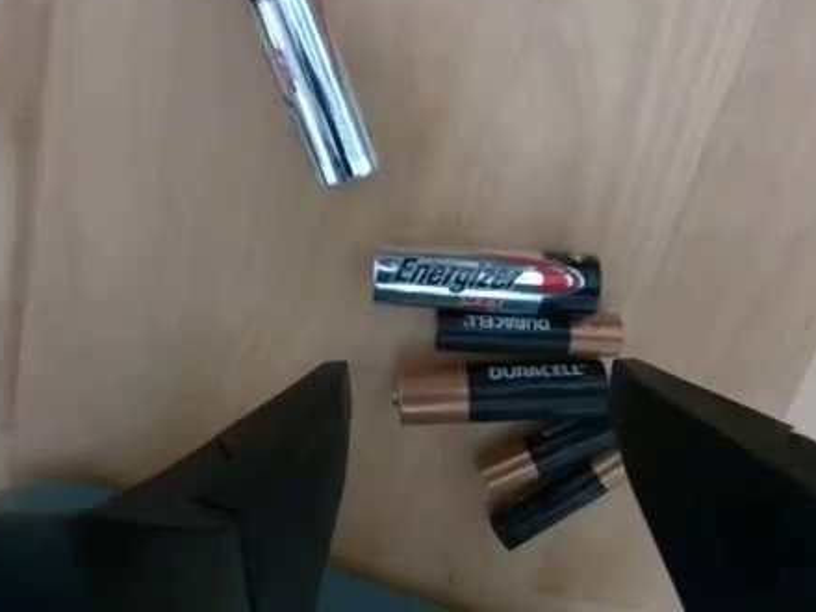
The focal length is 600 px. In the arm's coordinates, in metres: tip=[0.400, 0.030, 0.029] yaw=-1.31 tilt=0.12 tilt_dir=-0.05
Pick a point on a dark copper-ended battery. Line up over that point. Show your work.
Dark copper-ended battery: at (503, 390)
Going straight down, the gripper lands at: (468, 340)
Error right in the image ≈ 0.007 m
Error up in the image ≈ -0.011 m
Image right, in the arm's axes = (cos(yaw), sin(yaw)) = (cos(-1.31), sin(-1.31)) = (0.258, -0.966)
Image up, in the arm's axes = (-sin(yaw), cos(yaw)) = (0.966, 0.258)
Move = error right × image right + error up × image up = 0.007 × (0.258, -0.966) + (-0.011) × (0.966, 0.258) = (-0.009, -0.010) m
New position = tip + move = (0.400, 0.030) + (-0.009, -0.010) = (0.391, 0.020) m
Length of the move = √((-0.009)² + (-0.010)²) = 0.013 m
Lined up before moving (within 0.02 m)? 0.013 < 0.02, so yes
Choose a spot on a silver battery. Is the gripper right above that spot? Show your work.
Silver battery: at (486, 279)
Going straight down, the gripper lands at: (468, 340)
Error right in the image ≈ 0.003 m
Error up in the image ≈ 0.015 m
Image right, in the arm's axes = (cos(yaw), sin(yaw)) = (cos(-1.31), sin(-1.31)) = (0.258, -0.966)
Image up, in the arm's axes = (-sin(yaw), cos(yaw)) = (0.966, 0.258)
Move = error right × image right + error up × image up = 0.003 × (0.258, -0.966) + 0.015 × (0.966, 0.258) = (0.015, 0.001) m
New position = tip + move = (0.400, 0.030) + (0.015, 0.001) = (0.415, 0.031) m
Length of the move = √(0.015² + 0.001²) = 0.015 m
Lined up (within 0.02 m)? 0.015 < 0.02, so yes
